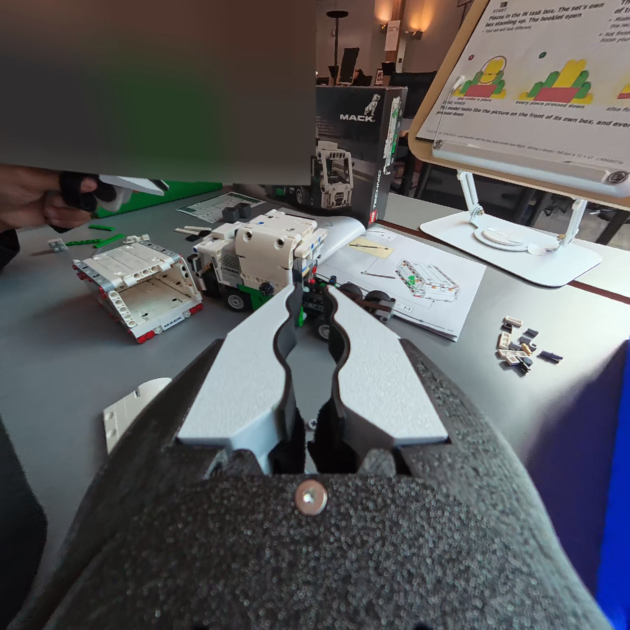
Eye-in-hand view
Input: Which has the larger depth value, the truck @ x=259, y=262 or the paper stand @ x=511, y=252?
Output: the paper stand
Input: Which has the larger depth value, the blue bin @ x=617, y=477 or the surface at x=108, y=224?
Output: the surface at x=108, y=224
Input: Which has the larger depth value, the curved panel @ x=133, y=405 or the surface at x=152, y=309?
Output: the surface at x=152, y=309
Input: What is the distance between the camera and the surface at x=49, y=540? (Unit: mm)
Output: 149 mm
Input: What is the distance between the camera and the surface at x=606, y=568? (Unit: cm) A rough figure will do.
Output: 13 cm
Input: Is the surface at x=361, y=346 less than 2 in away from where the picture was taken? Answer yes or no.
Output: no
